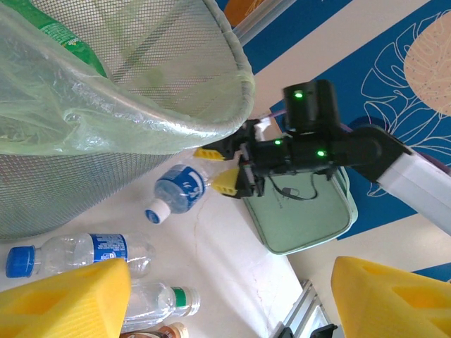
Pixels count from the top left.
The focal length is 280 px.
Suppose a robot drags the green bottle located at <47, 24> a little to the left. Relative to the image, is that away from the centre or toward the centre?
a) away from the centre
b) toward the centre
a)
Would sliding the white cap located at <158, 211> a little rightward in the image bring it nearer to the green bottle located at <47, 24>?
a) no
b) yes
a)
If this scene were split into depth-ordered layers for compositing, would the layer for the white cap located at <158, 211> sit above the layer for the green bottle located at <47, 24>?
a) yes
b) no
b)
